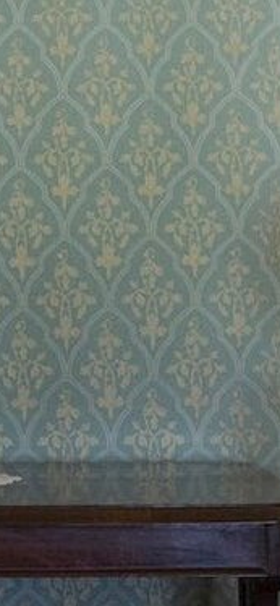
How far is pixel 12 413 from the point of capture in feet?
11.0

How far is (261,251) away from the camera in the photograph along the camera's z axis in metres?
3.39

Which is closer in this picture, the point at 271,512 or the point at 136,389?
the point at 271,512

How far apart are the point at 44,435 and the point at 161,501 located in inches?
27.1

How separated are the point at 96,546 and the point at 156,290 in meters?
0.88

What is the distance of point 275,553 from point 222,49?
1187mm

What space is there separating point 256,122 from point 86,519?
3.60ft

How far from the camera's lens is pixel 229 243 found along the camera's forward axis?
11.1 feet

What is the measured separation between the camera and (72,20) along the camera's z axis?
11.2ft

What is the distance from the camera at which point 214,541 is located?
8.57ft

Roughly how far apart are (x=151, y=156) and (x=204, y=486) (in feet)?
2.51

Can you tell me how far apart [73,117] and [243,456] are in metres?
0.75

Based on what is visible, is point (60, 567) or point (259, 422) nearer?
point (60, 567)

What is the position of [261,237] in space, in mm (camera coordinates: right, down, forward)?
(239, -129, 3395)

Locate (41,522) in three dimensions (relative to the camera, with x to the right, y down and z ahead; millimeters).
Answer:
(-151, 336, 2597)

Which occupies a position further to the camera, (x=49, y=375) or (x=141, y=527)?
(x=49, y=375)

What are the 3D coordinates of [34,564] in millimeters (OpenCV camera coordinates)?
(-162, 402, 2604)

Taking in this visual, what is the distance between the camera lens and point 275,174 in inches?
134

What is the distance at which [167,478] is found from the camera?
3.07 metres

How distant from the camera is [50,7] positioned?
3398 millimetres

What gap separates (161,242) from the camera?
3385 millimetres
